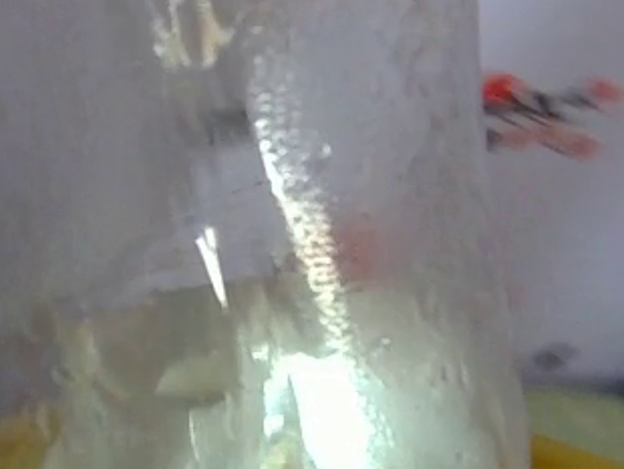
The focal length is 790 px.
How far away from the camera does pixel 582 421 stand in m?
0.798

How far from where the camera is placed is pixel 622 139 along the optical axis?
1.888 ft

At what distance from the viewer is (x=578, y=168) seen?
59.0cm

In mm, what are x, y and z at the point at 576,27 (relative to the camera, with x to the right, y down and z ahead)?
(161, -127, 486)

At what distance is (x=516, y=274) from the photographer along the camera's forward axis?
0.681m

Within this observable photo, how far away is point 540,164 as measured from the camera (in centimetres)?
57.7

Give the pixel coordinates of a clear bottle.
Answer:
(234, 184)

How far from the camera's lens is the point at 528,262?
67.1 cm

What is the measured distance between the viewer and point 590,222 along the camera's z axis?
643mm

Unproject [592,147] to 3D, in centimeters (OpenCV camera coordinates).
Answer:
(19.9, -6.3, 57.5)

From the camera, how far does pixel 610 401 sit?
83.7 cm
